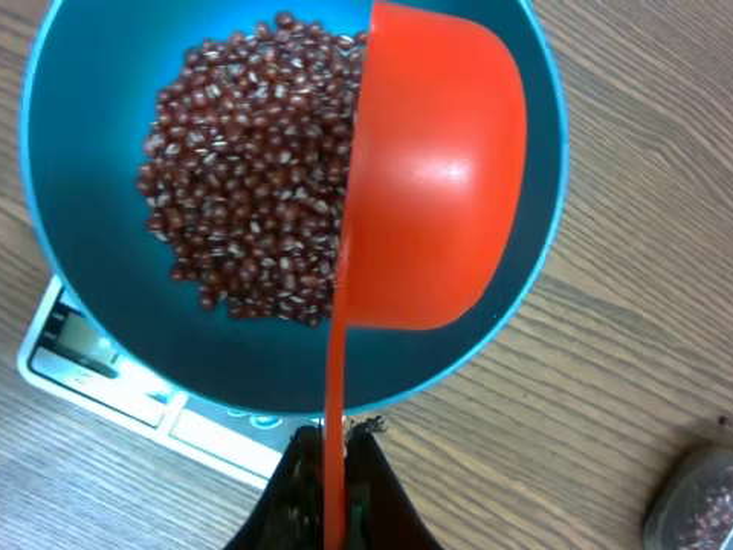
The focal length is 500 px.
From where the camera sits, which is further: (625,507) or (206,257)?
(625,507)

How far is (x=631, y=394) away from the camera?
0.291m

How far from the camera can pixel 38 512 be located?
0.805 feet

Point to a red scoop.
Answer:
(442, 168)

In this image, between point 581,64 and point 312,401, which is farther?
point 581,64

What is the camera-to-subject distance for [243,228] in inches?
7.46

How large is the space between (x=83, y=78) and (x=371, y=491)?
15.3 centimetres

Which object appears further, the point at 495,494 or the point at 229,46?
the point at 495,494

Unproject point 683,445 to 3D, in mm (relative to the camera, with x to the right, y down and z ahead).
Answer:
(188, 101, 300)

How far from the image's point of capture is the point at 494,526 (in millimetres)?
287

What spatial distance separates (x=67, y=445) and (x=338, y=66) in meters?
0.225

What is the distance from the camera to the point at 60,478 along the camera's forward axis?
245 mm

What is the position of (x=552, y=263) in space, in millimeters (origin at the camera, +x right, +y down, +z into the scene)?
(101, -6, 274)

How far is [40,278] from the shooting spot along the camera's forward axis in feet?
0.769

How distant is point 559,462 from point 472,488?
2.09 inches

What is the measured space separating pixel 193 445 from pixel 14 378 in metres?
0.095

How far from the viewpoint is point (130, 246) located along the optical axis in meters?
0.177

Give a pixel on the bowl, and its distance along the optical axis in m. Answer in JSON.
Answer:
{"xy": [60, 262], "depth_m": 0.143}

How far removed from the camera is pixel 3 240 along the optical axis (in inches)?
9.05
